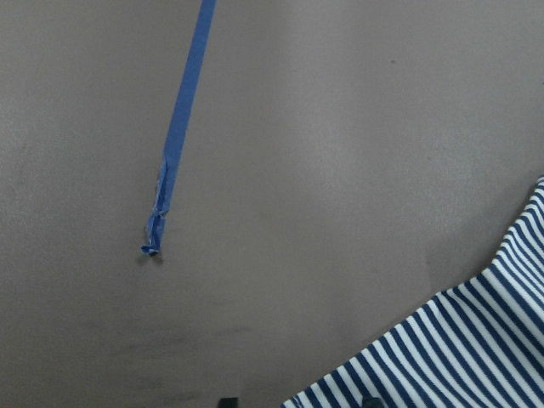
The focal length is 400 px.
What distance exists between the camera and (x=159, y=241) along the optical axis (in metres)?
0.189

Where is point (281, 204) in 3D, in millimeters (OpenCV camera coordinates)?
(5, -1, 198)

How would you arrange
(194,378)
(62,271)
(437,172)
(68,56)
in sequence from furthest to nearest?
1. (68,56)
2. (437,172)
3. (62,271)
4. (194,378)

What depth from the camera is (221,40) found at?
25.2cm

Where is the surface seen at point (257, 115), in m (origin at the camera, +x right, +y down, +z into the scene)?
(-0.009, -0.052, 0.224)

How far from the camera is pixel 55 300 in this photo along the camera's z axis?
176mm

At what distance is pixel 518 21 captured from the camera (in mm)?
261

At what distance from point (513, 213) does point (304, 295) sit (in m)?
0.113

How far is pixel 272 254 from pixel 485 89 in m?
0.163

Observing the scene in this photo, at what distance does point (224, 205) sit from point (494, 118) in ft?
0.524

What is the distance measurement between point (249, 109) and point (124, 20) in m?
0.113

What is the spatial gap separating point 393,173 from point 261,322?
0.102 m

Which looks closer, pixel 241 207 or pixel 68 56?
pixel 241 207

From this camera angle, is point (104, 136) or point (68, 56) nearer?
point (104, 136)

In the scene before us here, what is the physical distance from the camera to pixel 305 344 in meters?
0.168

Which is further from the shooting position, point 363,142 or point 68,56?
point 68,56

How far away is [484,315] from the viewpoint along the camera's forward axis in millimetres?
169

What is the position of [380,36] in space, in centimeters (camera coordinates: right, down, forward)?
(6.9, -10.9, 25.4)

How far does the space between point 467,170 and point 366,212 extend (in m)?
0.061

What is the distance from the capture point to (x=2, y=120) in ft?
0.732

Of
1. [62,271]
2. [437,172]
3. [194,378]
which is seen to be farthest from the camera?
[437,172]

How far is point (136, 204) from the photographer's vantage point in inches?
7.81

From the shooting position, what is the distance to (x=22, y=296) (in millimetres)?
177
